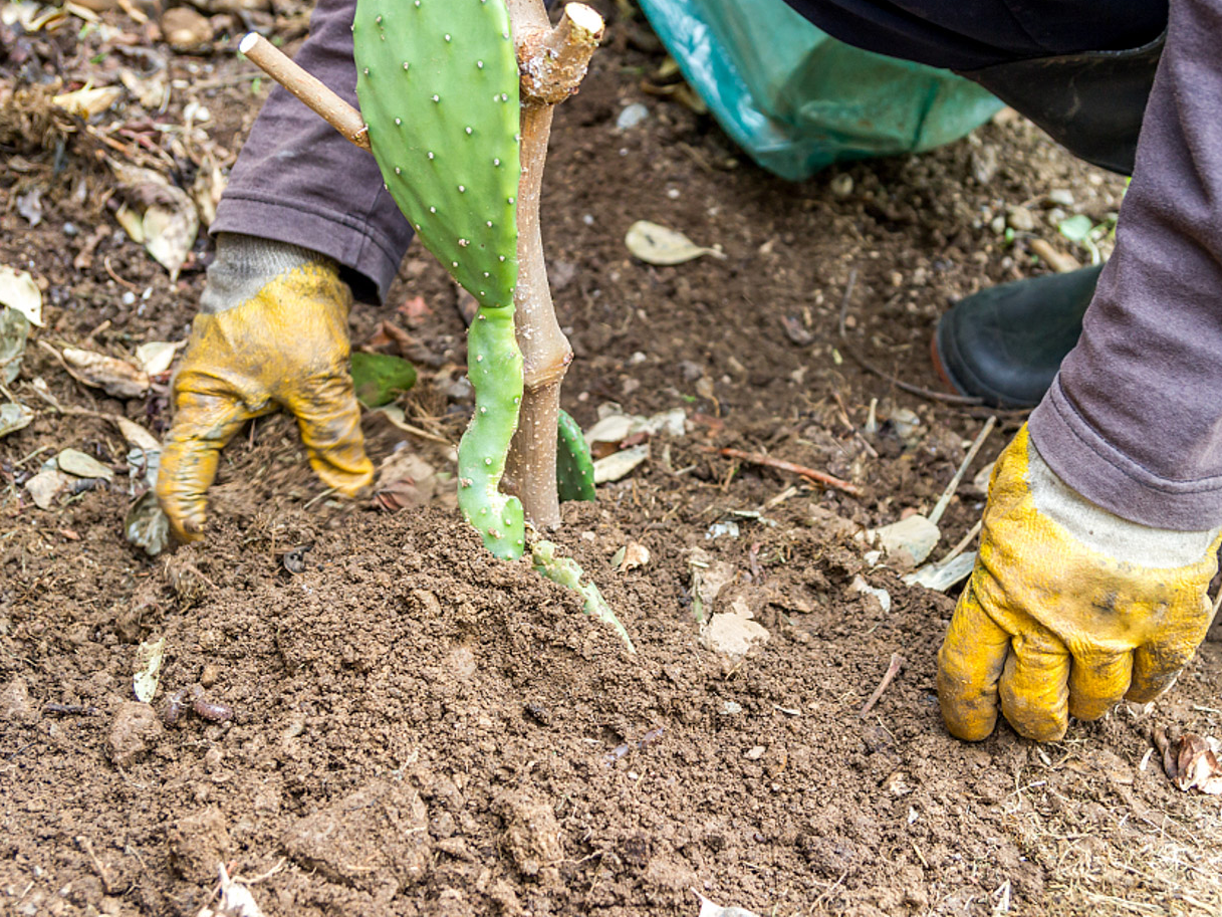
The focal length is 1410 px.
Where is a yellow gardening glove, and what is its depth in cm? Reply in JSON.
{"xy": [1068, 609], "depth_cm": 58.4}
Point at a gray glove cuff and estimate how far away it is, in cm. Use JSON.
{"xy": [1111, 524], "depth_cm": 57.3}
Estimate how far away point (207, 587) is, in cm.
64.4
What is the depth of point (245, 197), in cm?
69.5
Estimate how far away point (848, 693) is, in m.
0.640
